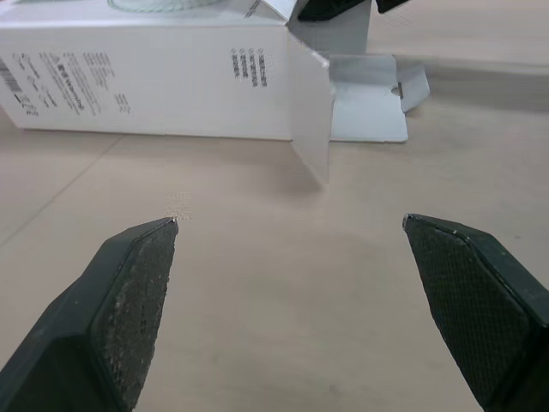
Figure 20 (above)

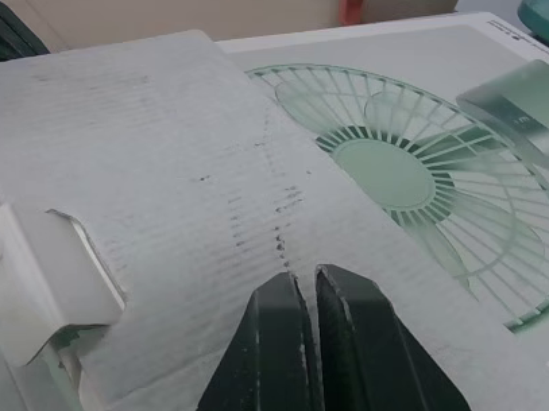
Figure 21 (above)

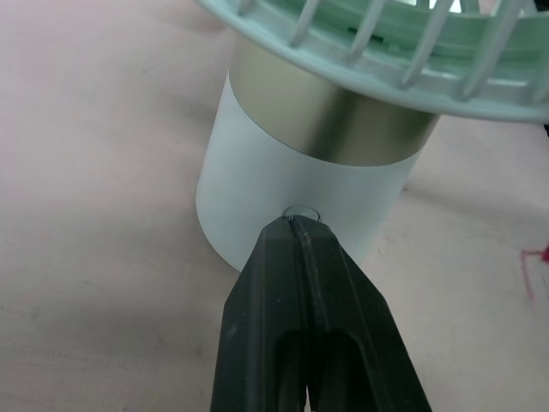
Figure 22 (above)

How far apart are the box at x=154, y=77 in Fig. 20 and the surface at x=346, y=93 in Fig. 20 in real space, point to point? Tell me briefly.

Roughly 16.4cm.

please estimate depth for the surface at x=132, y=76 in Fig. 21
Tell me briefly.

Looks like 15.0cm.

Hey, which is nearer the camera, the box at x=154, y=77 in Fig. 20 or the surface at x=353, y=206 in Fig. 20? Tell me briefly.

It looks like the surface at x=353, y=206 in Fig. 20 is nearer.

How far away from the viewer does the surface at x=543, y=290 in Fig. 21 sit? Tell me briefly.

Looks like 12.5cm.

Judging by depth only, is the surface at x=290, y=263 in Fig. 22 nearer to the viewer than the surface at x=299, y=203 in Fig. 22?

Yes.

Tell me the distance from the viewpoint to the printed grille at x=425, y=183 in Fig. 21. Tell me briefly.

Around 14.6cm.

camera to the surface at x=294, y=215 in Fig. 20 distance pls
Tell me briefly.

It's about 20.5cm away.

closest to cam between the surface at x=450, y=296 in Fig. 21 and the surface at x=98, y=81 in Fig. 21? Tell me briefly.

The closer one is the surface at x=450, y=296 in Fig. 21.

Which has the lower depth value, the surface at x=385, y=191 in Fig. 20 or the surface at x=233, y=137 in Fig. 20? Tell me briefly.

The surface at x=385, y=191 in Fig. 20 is closest.

